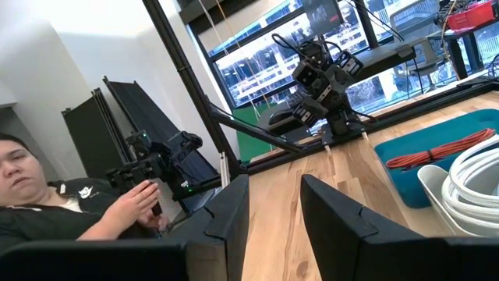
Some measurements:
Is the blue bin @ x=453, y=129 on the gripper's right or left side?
right
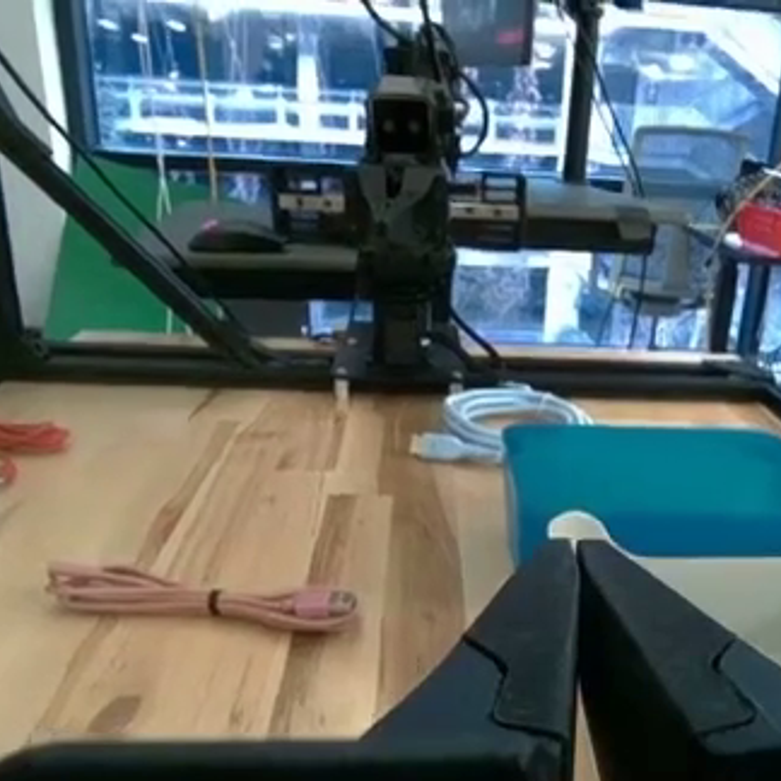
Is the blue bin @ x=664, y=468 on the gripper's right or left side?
right
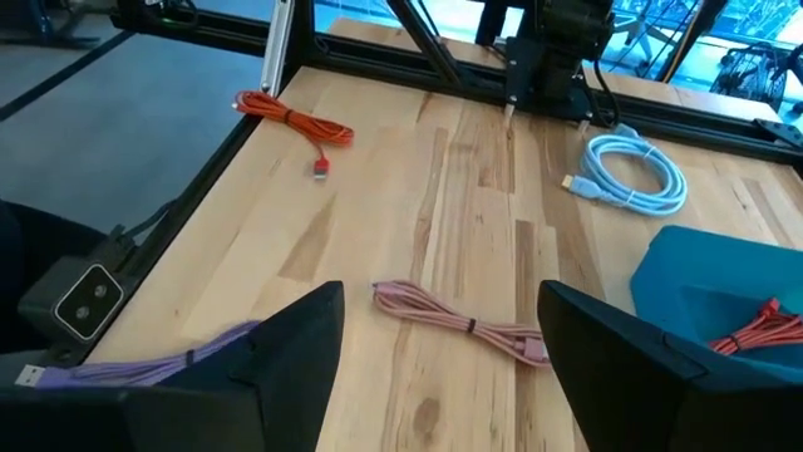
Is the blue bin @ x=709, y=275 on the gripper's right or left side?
right
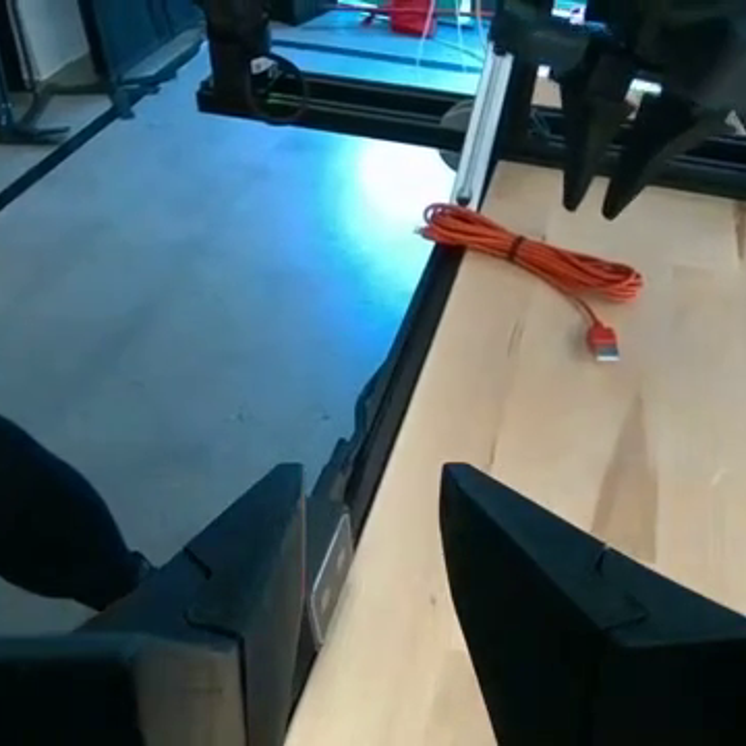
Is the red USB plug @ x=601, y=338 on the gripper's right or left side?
right
